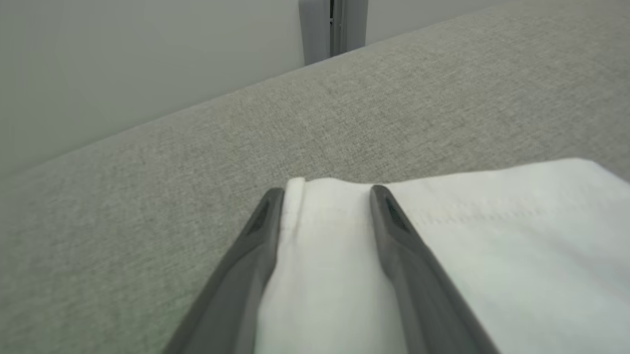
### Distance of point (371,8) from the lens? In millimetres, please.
491 millimetres

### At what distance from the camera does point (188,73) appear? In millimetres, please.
449 millimetres

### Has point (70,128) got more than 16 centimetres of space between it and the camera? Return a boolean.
true

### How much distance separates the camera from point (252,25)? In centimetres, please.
43.6 centimetres

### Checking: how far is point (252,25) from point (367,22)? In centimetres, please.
21.1 centimetres

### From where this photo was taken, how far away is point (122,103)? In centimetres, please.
41.0 centimetres

